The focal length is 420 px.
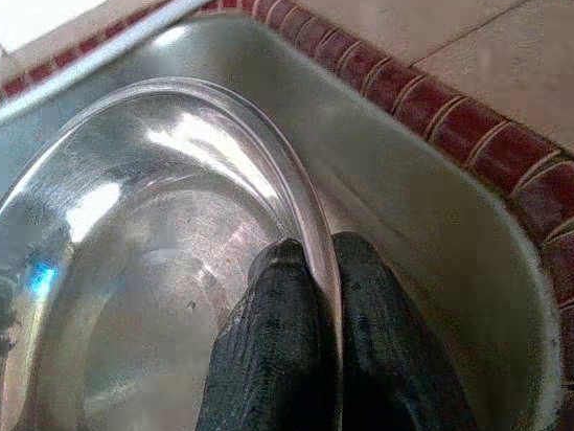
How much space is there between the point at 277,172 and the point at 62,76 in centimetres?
24.1

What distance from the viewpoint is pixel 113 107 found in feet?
0.463

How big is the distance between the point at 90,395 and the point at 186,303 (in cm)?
5.4

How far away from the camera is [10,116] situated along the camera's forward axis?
26.2 centimetres

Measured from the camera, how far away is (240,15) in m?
0.247

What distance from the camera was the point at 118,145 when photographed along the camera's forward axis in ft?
0.503

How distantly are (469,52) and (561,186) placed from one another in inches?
2.79

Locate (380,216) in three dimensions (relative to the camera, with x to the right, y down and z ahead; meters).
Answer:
(0.041, 0.000, 0.190)

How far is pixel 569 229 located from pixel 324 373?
7.9 cm

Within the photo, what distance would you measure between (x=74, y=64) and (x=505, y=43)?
9.66 inches

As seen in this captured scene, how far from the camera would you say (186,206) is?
147 mm

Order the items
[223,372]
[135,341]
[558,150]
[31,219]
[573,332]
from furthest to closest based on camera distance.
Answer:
1. [31,219]
2. [135,341]
3. [558,150]
4. [573,332]
5. [223,372]

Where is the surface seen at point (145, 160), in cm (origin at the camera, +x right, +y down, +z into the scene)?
(-5.3, -2.0, 15.5)

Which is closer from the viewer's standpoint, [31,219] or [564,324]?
[564,324]

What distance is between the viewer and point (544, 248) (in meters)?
0.109

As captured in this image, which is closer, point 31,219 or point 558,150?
point 558,150

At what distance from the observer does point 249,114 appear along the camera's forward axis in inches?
3.92

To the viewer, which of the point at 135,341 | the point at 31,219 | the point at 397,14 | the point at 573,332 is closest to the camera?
the point at 573,332

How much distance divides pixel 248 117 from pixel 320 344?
5.7 centimetres

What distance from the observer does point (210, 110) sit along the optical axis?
0.112 m

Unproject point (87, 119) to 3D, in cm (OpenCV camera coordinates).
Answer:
(-7.1, -3.4, 14.7)

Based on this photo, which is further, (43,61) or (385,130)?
(43,61)

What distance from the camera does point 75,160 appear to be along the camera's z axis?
0.159 metres
